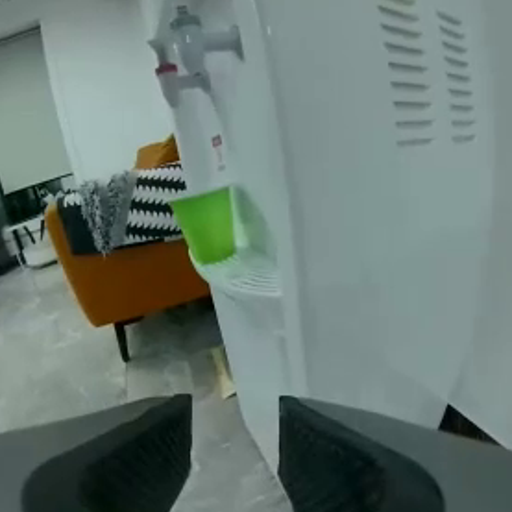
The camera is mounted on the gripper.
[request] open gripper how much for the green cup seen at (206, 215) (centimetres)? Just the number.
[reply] 4.9
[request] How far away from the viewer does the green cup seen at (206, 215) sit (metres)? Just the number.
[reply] 0.266
